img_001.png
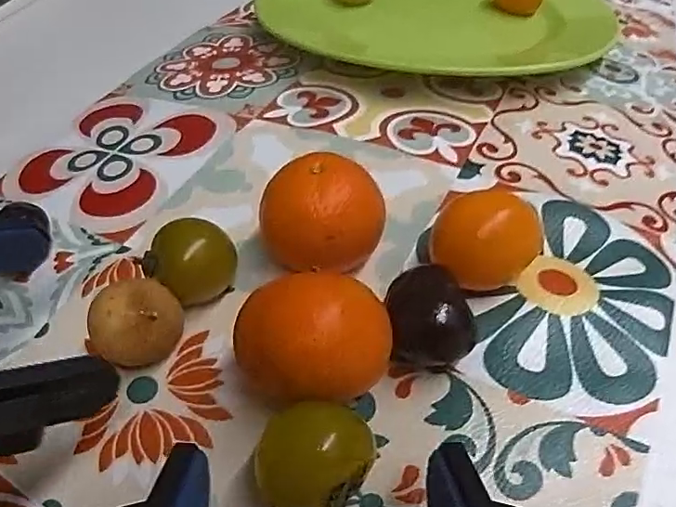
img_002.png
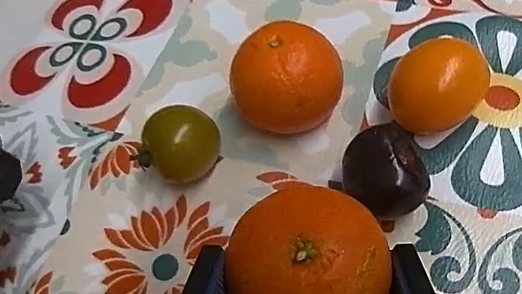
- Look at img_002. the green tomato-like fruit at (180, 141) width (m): 0.028
